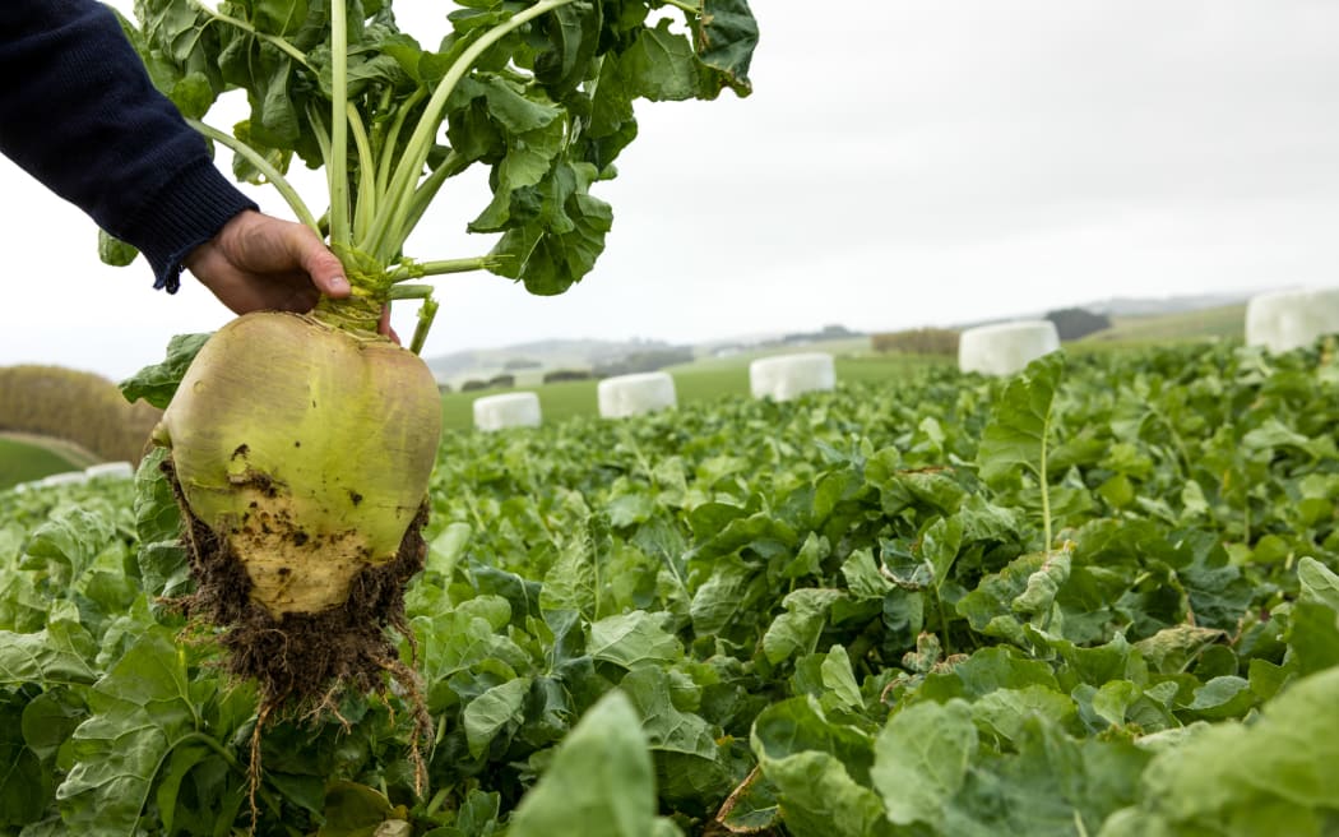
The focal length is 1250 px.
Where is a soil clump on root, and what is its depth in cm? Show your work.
Pixel: (306, 641)
Opposite edges: (191, 573), (422, 692)
Apparent size = sqrt((422 - 191)^2 + (692 - 573)^2) = 260 px
Actual size: about 14.9 cm
Depth = focal length * actual size / apparent size = 1250 * 14.9 / 260 = 71.6 cm
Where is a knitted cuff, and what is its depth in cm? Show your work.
Pixel: (184, 220)
Opposite edges: (149, 266), (222, 176)
Apparent size = sqrt((222 - 149)^2 + (266 - 176)^2) = 116 px
Actual size: about 7.4 cm
Depth = focal length * actual size / apparent size = 1250 * 7.4 / 116 = 79.7 cm
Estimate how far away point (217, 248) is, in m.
0.811
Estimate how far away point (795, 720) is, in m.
0.537
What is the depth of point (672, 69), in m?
0.847
